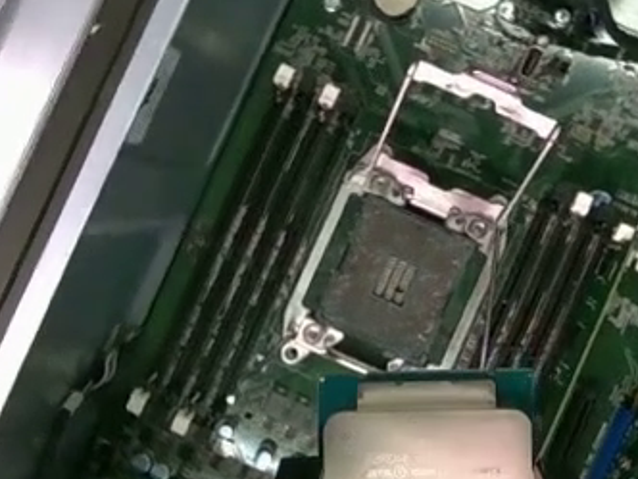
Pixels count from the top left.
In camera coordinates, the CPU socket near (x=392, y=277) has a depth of 13 in.
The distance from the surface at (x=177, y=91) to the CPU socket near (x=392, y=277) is 5 in.
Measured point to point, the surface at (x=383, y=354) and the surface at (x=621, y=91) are 6 in apart.
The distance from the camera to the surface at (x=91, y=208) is 7 in.
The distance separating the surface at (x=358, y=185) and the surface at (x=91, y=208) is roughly 6 in.
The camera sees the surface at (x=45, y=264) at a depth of 7 in.
